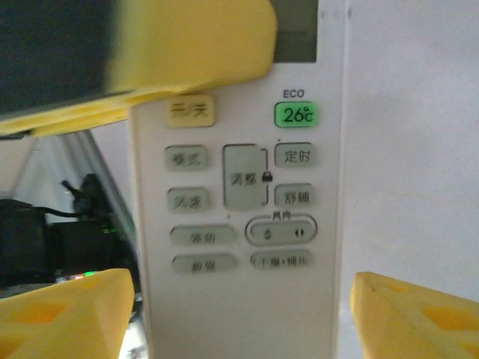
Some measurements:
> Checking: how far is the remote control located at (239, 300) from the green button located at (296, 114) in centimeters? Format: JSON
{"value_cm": 4.9}
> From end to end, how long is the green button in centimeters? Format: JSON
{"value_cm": 1.0}
